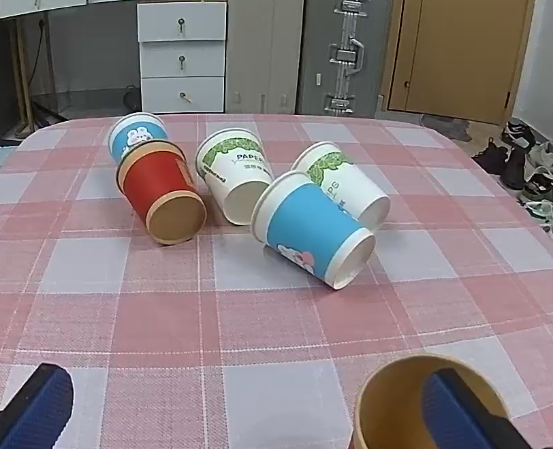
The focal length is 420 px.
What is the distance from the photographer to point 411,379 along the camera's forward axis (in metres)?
0.181

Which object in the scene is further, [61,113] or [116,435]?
[61,113]

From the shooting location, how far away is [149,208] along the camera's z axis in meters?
0.352

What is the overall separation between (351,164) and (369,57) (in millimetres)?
1401

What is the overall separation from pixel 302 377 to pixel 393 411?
0.087 metres

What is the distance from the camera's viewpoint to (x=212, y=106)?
5.553 ft

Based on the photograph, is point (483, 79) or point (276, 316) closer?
point (276, 316)

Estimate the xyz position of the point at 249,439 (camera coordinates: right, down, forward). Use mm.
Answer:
(-14, 126, 222)

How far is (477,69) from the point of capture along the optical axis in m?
2.227

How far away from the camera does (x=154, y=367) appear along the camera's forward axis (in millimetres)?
259

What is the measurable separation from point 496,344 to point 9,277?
0.417 m

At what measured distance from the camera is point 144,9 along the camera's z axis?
4.626ft

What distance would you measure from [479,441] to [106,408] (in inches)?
8.75

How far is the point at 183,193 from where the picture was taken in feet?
1.146

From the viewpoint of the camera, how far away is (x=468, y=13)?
203.8 cm

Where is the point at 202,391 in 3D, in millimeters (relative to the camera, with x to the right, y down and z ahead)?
(-46, 106, 248)

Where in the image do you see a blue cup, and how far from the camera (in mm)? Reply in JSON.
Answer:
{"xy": [315, 228], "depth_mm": 321}
